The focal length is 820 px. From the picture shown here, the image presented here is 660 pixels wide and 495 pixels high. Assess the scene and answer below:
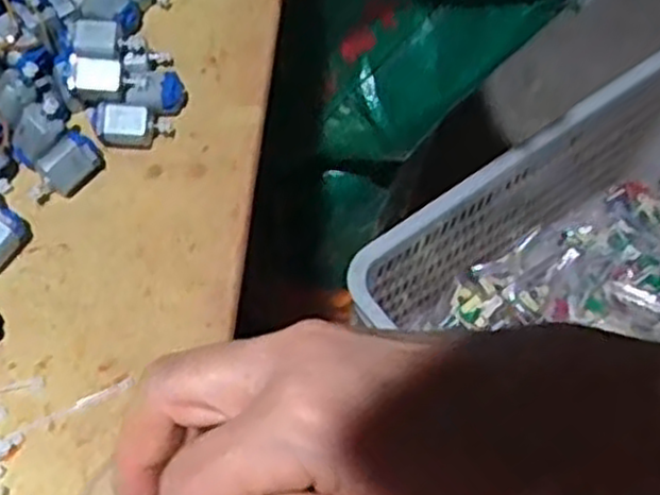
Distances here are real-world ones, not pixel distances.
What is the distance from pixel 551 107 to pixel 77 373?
3.423 feet

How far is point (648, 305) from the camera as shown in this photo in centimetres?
102.1

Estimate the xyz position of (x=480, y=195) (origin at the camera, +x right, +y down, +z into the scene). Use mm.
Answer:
(183, -61, 1027)

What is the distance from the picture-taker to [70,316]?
354mm

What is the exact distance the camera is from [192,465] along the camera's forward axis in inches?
8.71

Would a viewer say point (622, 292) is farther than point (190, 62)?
Yes

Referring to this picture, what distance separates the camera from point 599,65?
1.179 m

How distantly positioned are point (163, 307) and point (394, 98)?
15.25 inches

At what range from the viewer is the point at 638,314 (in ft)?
3.233

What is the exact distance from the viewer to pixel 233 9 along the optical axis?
432 millimetres

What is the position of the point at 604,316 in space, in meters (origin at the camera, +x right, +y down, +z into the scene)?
(0.327, 0.084, 1.003)

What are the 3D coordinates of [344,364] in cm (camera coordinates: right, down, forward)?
(0.4, 3.2, 22.1)

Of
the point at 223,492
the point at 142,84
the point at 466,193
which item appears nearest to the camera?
the point at 223,492

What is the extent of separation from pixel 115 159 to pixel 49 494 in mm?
160

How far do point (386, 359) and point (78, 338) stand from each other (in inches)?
6.92

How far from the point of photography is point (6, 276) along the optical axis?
36.1cm

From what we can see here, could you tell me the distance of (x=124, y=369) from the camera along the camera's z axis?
34.3 cm

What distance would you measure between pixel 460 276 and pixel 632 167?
34.8 centimetres

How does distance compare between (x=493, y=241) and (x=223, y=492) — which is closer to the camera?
(x=223, y=492)

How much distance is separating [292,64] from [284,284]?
22.2 cm

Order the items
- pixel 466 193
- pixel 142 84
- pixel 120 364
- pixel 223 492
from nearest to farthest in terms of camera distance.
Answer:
1. pixel 223 492
2. pixel 120 364
3. pixel 142 84
4. pixel 466 193

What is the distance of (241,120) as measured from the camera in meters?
0.399

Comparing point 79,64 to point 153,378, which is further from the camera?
point 79,64
